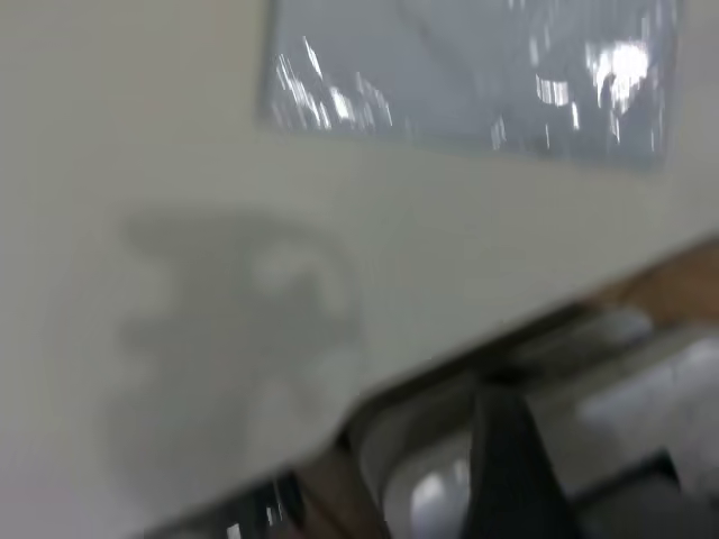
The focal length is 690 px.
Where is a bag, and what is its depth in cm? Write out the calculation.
Location: (472, 78)
Edge pixels: (265, 44), (672, 85)
Apparent size = √((672 - 265)² + (85 - 44)²) = 409 px
Real size ≈ 32.9 cm
Depth = focal length · real size / apparent size = 690 · 32.9 / 409 = 55.5 cm
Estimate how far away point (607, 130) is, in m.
0.549
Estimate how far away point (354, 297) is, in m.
0.508
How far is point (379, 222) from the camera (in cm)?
50.8
